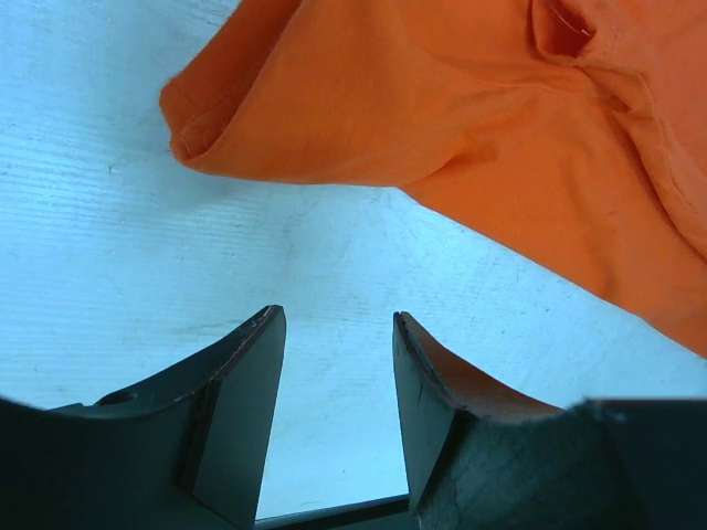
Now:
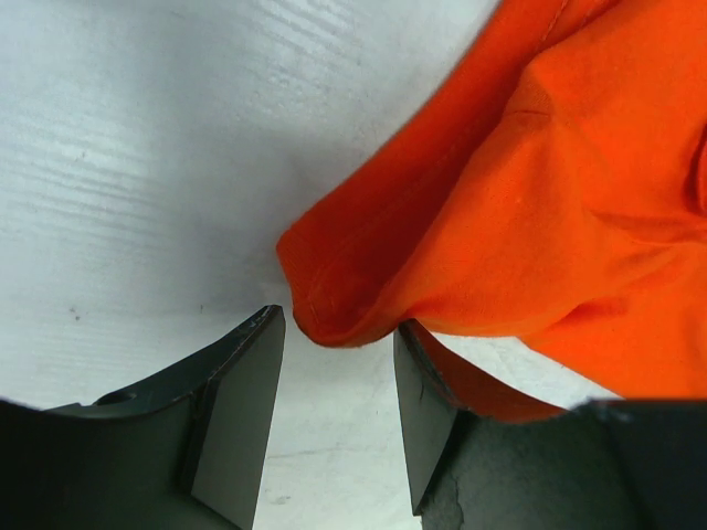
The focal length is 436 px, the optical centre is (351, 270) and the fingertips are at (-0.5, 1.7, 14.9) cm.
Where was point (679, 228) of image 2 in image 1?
[525, 72]
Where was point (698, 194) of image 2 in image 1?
[535, 40]
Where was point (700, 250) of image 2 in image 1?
[552, 94]
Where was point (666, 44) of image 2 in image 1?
out of view
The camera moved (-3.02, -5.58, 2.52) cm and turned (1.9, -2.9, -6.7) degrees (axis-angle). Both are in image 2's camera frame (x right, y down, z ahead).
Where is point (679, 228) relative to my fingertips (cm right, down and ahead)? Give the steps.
Match in image 1: (525, 72)
Lens distortion: small
With the camera's turn undone = (525, 72) rotated by (-1.9, 2.9, 6.7) degrees = (570, 108)
Disparity in y = 108 - 228 = -120 px
Pixels from centre = 108 - 270 = -162 px
Depth = (focal length * move down - pixels from centre * move ahead) / disparity = (436 * (-5.58) - (-162) * 2.52) / (-120) = (-2432.88 - (-408.24)) / (-120) = -2024.64 / (-120) = 16.9 cm
Right of the camera ~ 13.0 cm
Down from the camera ~ -1.6 cm
Offset = (right, down, depth) - fingertips = (13.0, -1.6, 16.9) - (-0.5, 1.7, 14.9) = (13.5, -3.3, 2.0) cm
Would the fingertips close on that exact spot? no
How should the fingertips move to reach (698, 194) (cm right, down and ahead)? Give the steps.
Match in image 1: (535, 40)
Lens distortion: small
With the camera's turn undone = (535, 40) rotated by (-1.9, 2.9, 6.7) degrees = (584, 77)
Disparity in y = 77 - 194 = -117 px
Pixels from centre = 77 - 270 = -193 px
Depth = (focal length * move down - pixels from centre * move ahead) / disparity = (436 * (-5.58) - (-193) * 2.52) / (-117) = (-2432.88 - (-486.36)) / (-117) = -1946.52 / (-117) = 16.6 cm
Right of the camera ~ 13.4 cm
Down from the camera ~ -2.9 cm
Offset = (right, down, depth) - fingertips = (13.4, -2.9, 16.6) - (-0.5, 1.7, 14.9) = (13.9, -4.6, 1.7) cm
Would the fingertips close on that exact spot? no
